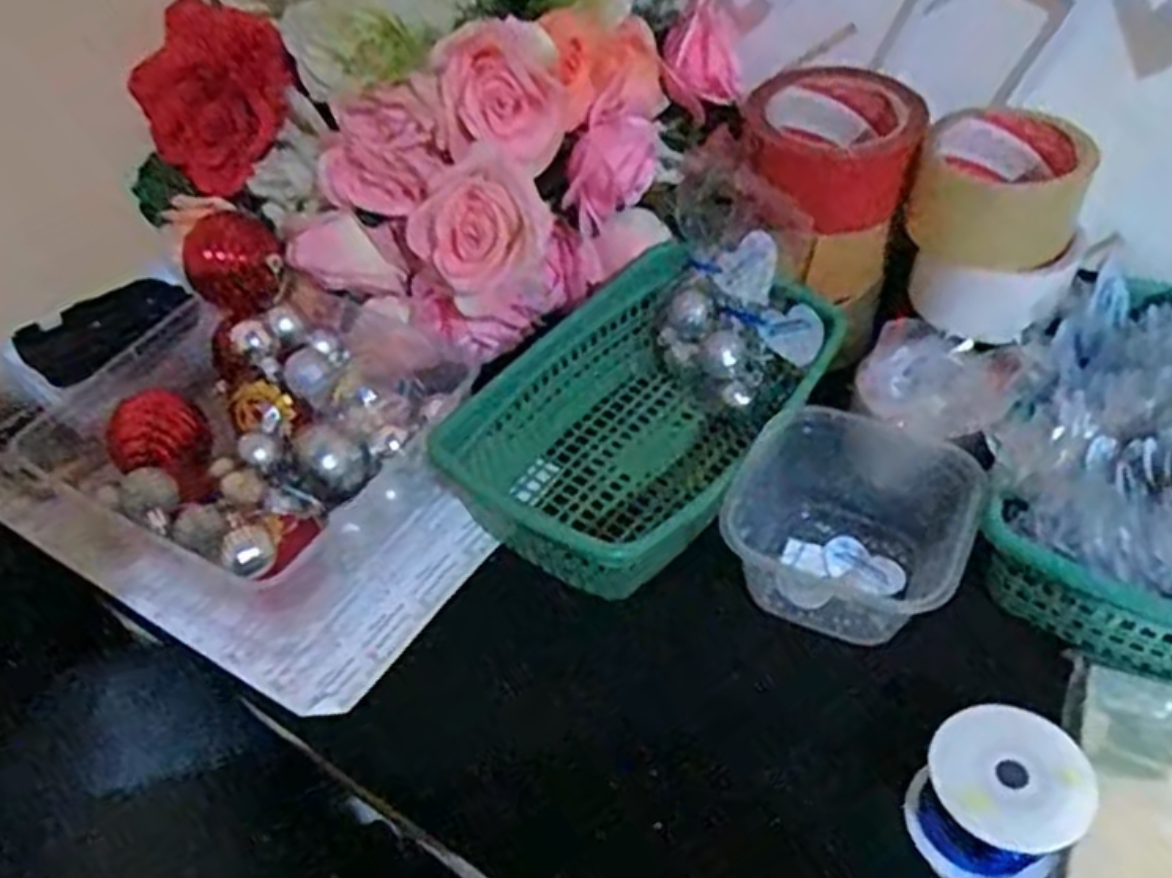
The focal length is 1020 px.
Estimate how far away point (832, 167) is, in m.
0.60
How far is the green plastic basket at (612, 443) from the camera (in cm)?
60.5
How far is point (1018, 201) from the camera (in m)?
0.57
